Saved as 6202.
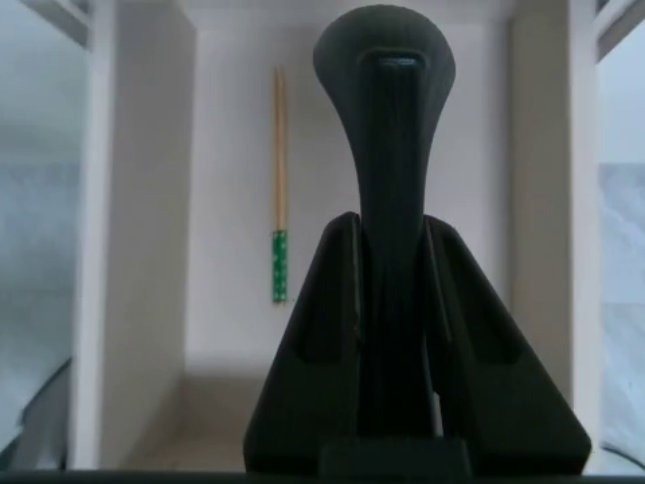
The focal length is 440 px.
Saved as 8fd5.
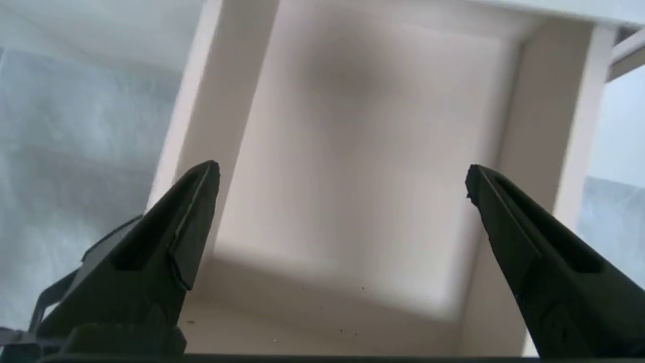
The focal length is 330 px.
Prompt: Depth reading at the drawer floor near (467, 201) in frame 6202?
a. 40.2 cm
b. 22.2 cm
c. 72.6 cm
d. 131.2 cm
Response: a

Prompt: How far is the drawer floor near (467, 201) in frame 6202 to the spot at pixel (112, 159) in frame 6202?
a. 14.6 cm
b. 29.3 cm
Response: b

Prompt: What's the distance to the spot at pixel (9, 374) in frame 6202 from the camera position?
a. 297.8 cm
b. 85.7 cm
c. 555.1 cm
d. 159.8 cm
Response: b

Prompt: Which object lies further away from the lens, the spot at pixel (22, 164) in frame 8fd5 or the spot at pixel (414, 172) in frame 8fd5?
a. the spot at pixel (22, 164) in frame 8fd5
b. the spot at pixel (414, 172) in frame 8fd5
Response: a

